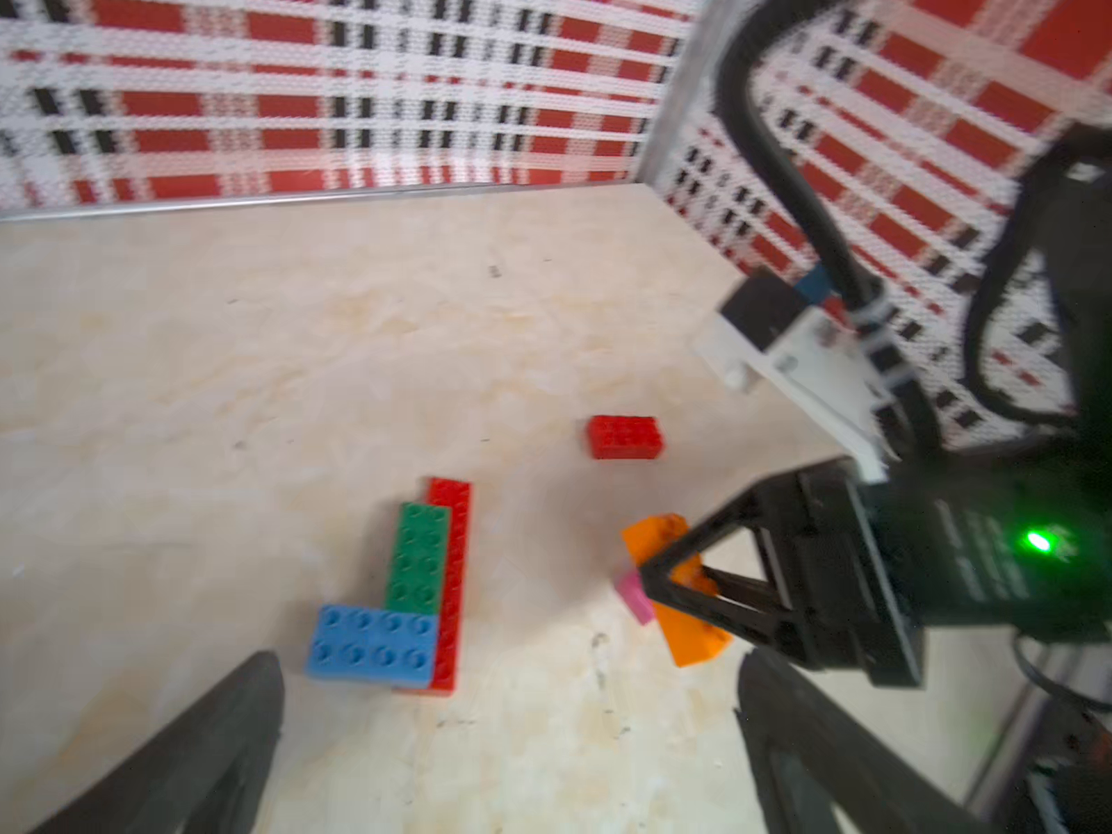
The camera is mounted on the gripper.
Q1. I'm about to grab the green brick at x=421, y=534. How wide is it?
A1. 0.030 metres

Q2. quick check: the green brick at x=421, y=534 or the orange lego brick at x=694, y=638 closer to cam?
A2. the orange lego brick

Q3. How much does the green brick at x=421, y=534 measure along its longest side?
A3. 0.061 metres

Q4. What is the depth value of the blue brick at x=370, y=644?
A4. 0.246 metres

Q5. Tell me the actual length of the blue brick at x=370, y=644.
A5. 0.063 metres

